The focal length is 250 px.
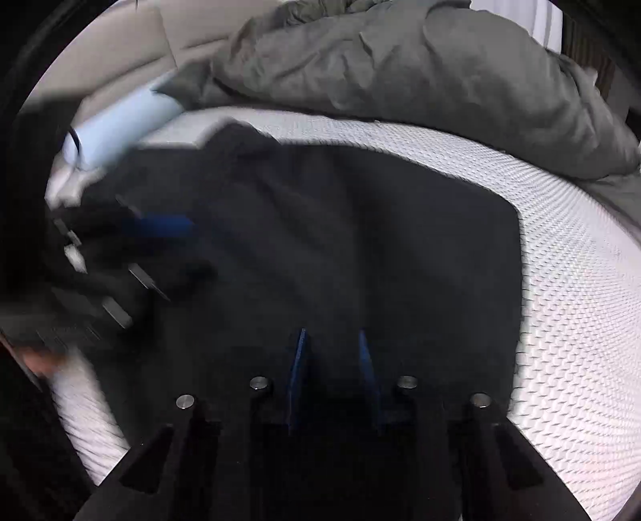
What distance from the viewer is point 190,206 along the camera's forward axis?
7.03 inches

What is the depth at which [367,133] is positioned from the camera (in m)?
0.299

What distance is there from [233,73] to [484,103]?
1.745 ft

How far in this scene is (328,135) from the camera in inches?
11.72

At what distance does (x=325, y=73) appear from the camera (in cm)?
34.6

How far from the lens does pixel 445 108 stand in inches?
12.15

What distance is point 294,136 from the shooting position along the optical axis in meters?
0.305

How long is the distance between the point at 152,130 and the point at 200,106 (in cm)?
16.5

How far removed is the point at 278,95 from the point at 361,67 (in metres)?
0.185

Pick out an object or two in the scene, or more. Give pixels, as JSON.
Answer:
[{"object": "pants", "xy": [360, 241]}, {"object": "pale blue cylinder", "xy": [120, 124]}]

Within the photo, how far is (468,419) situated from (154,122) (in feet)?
2.831

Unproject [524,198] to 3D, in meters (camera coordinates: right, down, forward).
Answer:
(0.223, -0.085, 0.206)

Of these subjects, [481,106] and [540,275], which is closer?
[540,275]

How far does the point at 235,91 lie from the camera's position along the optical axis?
1.472 ft

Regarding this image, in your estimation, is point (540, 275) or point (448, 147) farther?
point (448, 147)

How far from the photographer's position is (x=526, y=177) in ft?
0.777

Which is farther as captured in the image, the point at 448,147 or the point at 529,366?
the point at 448,147

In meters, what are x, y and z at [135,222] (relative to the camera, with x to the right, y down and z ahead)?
(-0.114, -0.030, 0.110)
